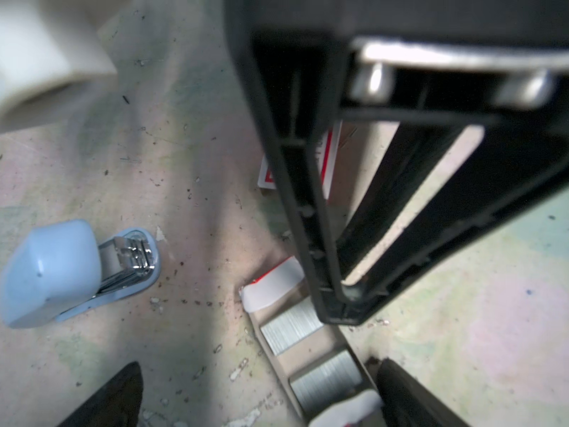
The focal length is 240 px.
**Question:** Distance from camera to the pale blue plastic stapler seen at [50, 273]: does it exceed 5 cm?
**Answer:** yes

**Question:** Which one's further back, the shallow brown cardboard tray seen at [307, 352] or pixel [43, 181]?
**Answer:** pixel [43, 181]

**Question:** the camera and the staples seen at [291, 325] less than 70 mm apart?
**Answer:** no

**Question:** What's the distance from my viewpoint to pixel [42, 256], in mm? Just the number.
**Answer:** 65

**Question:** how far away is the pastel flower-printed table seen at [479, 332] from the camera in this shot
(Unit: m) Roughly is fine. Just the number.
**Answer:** 0.10

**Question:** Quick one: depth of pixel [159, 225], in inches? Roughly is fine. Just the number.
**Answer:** 4

